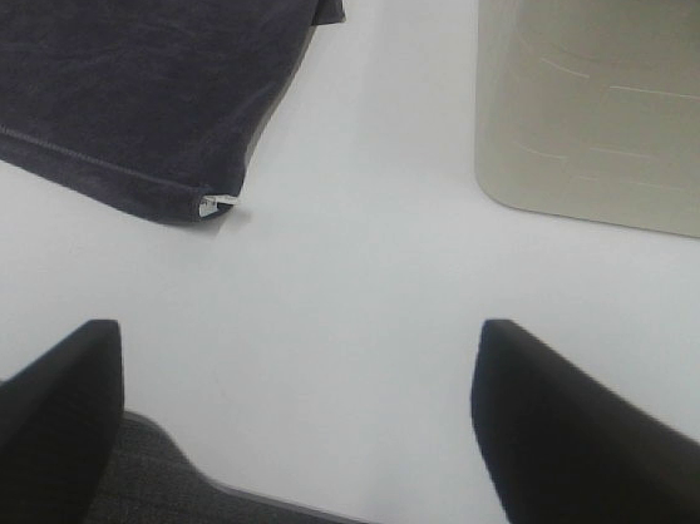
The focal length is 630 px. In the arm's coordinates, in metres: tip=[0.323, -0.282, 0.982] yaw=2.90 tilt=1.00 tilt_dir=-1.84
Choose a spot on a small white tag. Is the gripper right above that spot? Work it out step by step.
Small white tag: at (216, 203)
Where the gripper would land: below the image
Offset right in the image ≈ -0.038 m
Offset up in the image ≈ 0.205 m
Image right, in the arm's axes = (cos(yaw), sin(yaw)) = (cos(2.90), sin(2.90)) = (-0.971, 0.239)
Image up, in the arm's axes = (-sin(yaw), cos(yaw)) = (-0.239, -0.971)
Move = offset right × image right + offset up × image up = -0.038 × (-0.971, 0.239) + 0.205 × (-0.239, -0.971) = (-0.012, -0.208) m
Goal = tip + move = (0.323, -0.282) + (-0.012, -0.208) = (0.311, -0.490) m
Distance to move = √((-0.012)² + (-0.208)²) = 0.208 m
Lined up (within 0.02 m)? 0.208 ≥ 0.02, so no
